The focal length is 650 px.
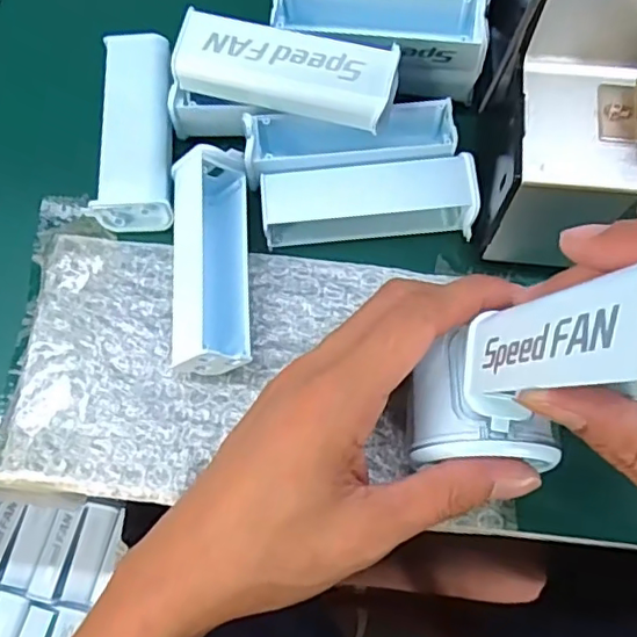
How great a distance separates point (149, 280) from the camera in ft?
1.041

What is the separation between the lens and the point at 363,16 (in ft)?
1.070

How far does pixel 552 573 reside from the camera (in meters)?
0.567

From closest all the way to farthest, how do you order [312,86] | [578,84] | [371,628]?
[578,84] < [312,86] < [371,628]

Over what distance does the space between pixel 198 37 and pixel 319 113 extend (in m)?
0.065

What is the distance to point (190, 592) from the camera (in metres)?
0.227

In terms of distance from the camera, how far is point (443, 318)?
0.756 ft

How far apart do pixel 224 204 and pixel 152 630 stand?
188mm

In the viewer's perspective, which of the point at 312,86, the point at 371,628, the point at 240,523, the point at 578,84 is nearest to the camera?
the point at 240,523

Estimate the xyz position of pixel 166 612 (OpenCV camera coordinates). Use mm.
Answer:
(-54, 104, 230)

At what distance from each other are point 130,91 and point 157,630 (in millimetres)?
248

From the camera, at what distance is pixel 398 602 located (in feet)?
2.982

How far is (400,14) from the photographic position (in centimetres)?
32.3

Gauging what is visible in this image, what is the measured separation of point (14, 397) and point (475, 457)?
208mm

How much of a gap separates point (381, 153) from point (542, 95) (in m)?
0.086

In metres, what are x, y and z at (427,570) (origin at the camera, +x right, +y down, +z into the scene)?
(0.117, 0.270, 0.696)

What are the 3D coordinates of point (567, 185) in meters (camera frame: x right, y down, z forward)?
(0.094, -0.050, 0.245)

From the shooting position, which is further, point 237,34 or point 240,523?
point 237,34

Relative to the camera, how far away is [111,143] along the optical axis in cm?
31.7

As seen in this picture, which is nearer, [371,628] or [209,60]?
[209,60]

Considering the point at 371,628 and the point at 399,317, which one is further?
the point at 371,628

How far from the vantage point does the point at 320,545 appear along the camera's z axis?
22.5 cm

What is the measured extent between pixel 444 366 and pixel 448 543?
1.668ft
